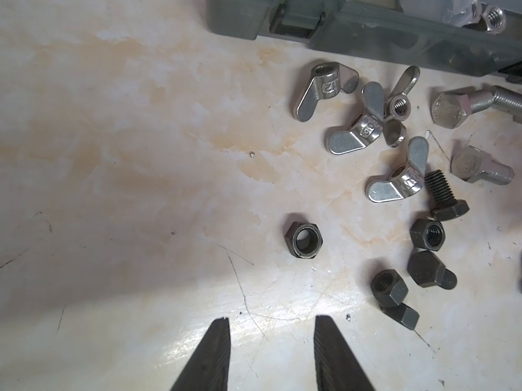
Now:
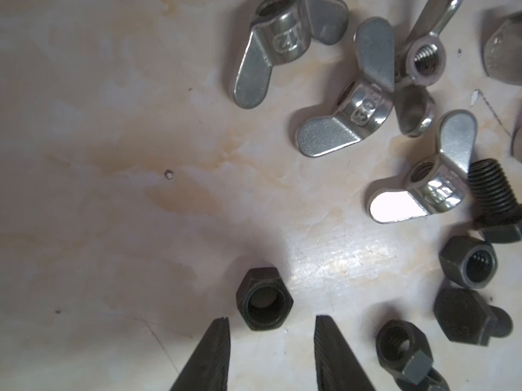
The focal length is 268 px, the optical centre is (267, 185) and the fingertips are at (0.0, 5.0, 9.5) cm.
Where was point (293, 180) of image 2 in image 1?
[323, 169]
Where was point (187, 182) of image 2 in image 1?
[262, 161]
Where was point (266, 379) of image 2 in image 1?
[298, 304]
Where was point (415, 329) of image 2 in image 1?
[396, 273]
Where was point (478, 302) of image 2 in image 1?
[434, 257]
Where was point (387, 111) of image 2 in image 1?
[379, 131]
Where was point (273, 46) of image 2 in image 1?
[322, 88]
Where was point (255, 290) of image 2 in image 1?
[300, 229]
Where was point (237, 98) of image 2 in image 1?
[297, 114]
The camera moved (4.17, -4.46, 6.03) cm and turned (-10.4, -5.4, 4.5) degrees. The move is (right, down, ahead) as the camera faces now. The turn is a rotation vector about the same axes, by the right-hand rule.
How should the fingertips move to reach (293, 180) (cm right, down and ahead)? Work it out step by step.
Match in image 1: (323, 169)
Lens distortion: small
With the camera's turn undone = (323, 169) rotated by (10.4, 5.4, -4.5) degrees = (349, 112)
Disparity in y = 112 − 180 = -68 px
Pixels from centre = 112 − 185 = -73 px
Depth = (focal length × move down − pixels from centre × move ahead) ÷ disparity = (268 × (-4.46) − (-73) × 6.03) ÷ (-68) = (-1195.28 − (-440.19)) ÷ (-68) = -755.09 ÷ (-68) = 11.1 cm
Right of the camera = (x − centre x) × depth ÷ focal length = (293 − 267) × 11.1 ÷ 268 = 1.1 cm
Down from the camera = (y − centre y) × depth ÷ focal length = (180 − 185) × 11.1 ÷ 268 = -0.2 cm
From the fingertips = (right, down, depth) − fingertips = (1.1, -0.2, 11.1) − (0.0, 5.0, 9.5) = (1.1, -5.2, 1.6) cm
Would closing now pinch that exact spot? no
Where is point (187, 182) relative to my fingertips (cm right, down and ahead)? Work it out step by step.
Match in image 1: (262, 161)
Lens distortion: small
With the camera's turn undone = (262, 161) rotated by (10.4, 5.4, -4.5) degrees = (284, 110)
Disparity in x = 284 − 187 = 97 px
Pixels from centre = 284 − 267 = 17 px
Depth = (focal length × move right − pixels from centre × move ahead) ÷ disparity = (268 × 4.17 − 17 × 6.03) ÷ 97 = (1117.56 − 102.51) ÷ 97 = 1015.05 ÷ 97 = 10.5 cm
Right of the camera = (x − centre x) × depth ÷ focal length = (187 − 267) × 10.5 ÷ 268 = -3.1 cm
Down from the camera = (y − centre y) × depth ÷ focal length = (182 − 185) × 10.5 ÷ 268 = -0.1 cm
From the fingertips = (right, down, depth) − fingertips = (-3.1, -0.1, 10.5) − (0.0, 5.0, 9.5) = (-3.1, -5.1, 1.0) cm
Would closing now pinch that exact spot? no
